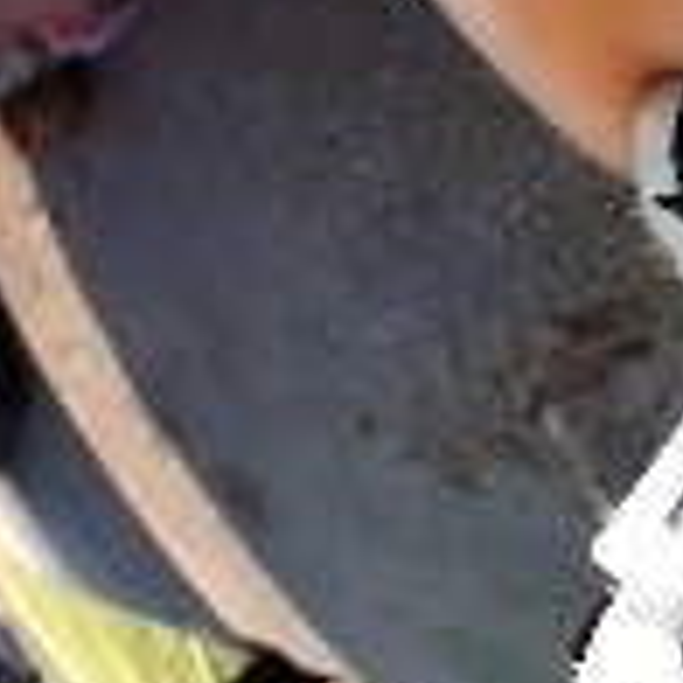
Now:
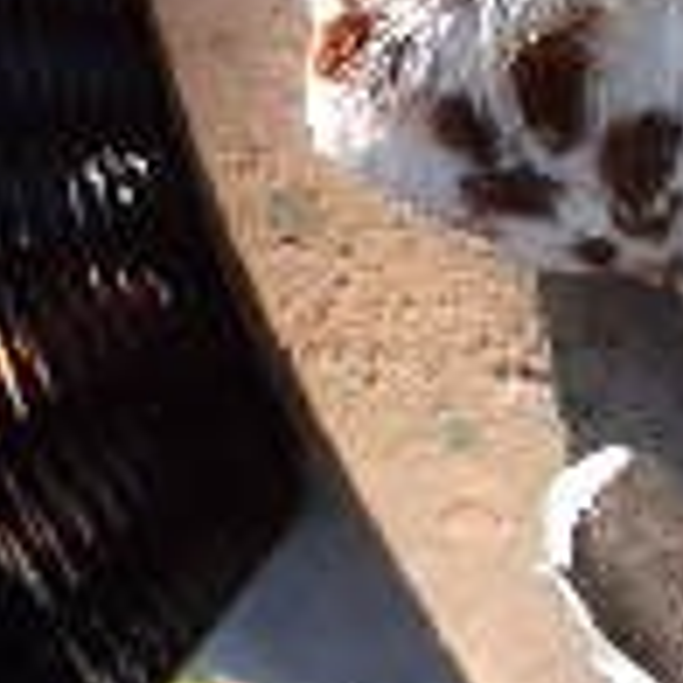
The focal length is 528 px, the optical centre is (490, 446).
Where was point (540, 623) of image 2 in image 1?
[145, 459]
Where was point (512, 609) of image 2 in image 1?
[127, 447]
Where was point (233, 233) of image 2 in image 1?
out of view
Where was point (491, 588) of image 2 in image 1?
[109, 426]
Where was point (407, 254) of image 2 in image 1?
out of view
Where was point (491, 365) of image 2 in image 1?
[26, 215]
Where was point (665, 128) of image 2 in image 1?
moved
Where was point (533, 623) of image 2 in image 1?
[142, 460]
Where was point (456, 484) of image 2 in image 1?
[53, 325]
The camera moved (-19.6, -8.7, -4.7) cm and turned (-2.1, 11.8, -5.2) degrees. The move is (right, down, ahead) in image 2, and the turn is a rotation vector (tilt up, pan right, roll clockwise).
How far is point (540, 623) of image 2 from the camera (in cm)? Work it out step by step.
Match in image 1: (145, 459)
Lens distortion: too large to triangulate
Depth by eye ≈ 20.6 cm
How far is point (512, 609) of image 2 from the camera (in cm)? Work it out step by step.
Match in image 1: (127, 447)
Lens distortion: too large to triangulate
Depth by eye ≈ 20.6 cm
